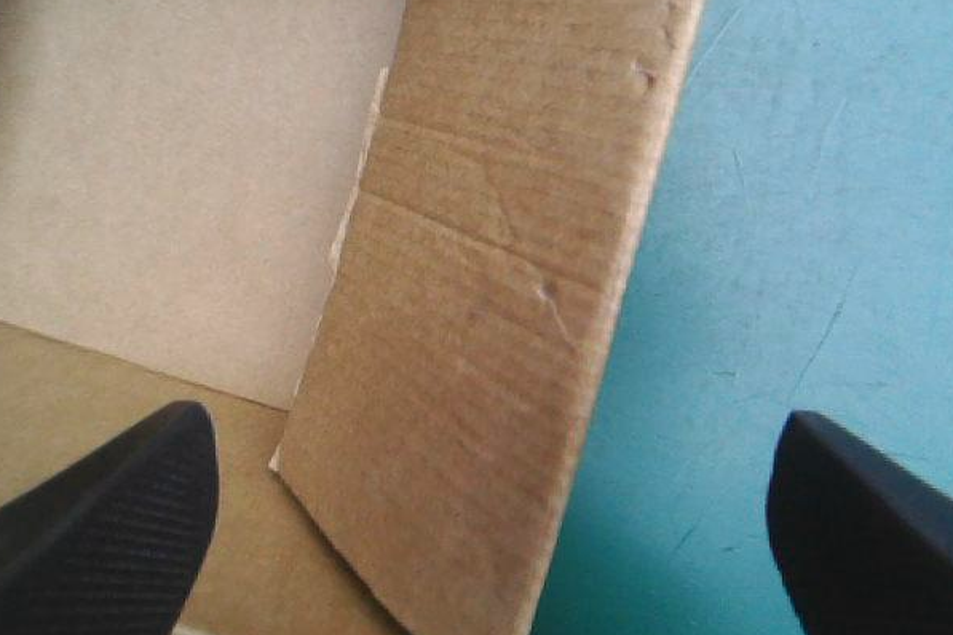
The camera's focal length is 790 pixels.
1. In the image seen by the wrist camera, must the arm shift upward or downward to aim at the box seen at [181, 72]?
up
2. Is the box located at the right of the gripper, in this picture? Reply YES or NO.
NO
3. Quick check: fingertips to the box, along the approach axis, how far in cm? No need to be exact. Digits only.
16
